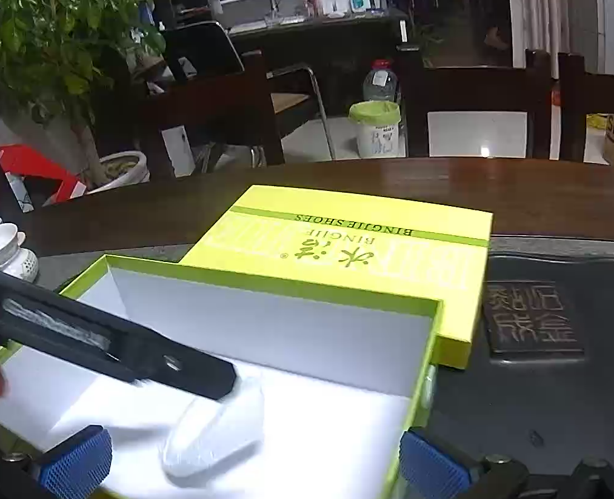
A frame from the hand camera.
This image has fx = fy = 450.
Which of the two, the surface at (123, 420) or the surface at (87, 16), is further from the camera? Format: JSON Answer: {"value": "surface at (87, 16)"}
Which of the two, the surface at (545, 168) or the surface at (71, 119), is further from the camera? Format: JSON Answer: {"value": "surface at (71, 119)"}
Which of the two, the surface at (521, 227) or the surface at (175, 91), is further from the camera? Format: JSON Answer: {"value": "surface at (175, 91)"}
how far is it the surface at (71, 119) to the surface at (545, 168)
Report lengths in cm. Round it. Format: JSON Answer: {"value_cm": 141}
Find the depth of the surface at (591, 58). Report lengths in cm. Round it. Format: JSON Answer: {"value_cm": 265}
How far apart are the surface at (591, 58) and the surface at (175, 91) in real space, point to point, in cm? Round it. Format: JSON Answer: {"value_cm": 308}
